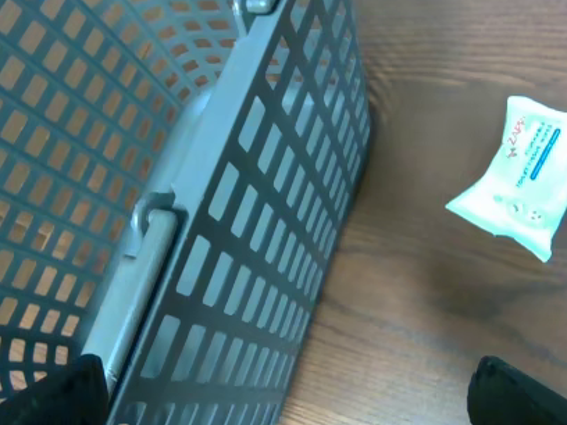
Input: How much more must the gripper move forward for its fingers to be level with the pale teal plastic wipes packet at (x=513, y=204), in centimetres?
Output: 26.3
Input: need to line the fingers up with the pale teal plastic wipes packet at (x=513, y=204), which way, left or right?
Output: right
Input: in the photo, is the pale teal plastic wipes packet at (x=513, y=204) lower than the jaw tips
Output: no
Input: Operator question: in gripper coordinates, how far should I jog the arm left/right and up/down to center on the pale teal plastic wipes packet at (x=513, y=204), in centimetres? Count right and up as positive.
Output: [18.6, -7.6]
